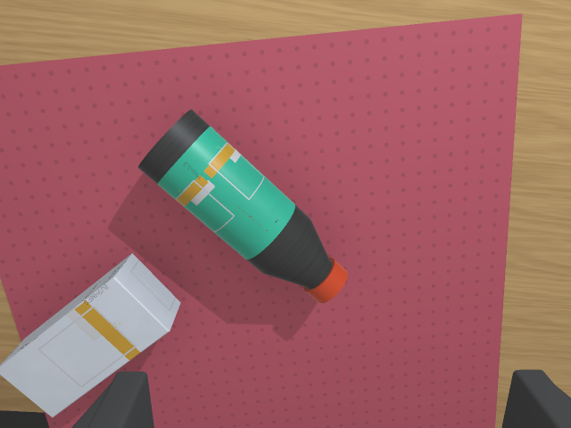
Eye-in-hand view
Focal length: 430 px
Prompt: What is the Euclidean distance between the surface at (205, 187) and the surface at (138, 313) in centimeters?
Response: 10.2

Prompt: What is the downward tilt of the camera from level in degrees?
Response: 72

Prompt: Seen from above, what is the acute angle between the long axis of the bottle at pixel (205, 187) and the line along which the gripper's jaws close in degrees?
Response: 44

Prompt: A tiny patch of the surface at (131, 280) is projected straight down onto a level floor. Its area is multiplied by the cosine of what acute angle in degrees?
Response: 90

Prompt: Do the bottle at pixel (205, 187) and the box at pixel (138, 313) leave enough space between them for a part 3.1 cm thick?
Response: yes

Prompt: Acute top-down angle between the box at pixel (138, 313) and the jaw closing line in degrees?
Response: 38

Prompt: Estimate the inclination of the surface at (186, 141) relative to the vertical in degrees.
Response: 59

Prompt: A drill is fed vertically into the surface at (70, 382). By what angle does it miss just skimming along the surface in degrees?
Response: 90

